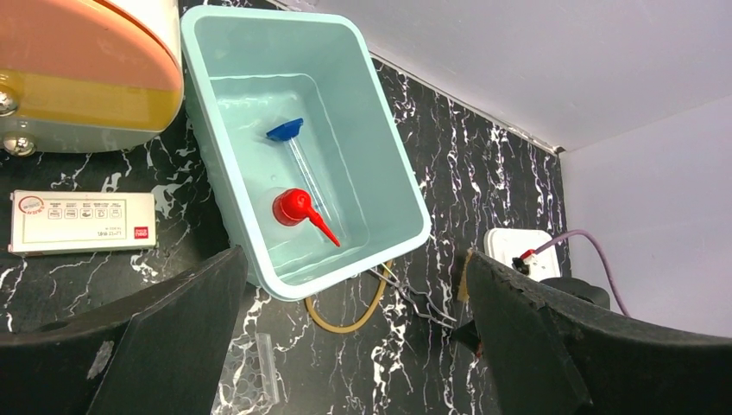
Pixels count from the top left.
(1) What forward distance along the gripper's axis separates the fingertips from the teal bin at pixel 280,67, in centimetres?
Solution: around 37.1 cm
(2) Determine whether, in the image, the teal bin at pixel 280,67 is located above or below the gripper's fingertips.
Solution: above
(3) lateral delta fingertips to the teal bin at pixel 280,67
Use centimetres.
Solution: left: 10.0 cm
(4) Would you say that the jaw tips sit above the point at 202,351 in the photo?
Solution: yes
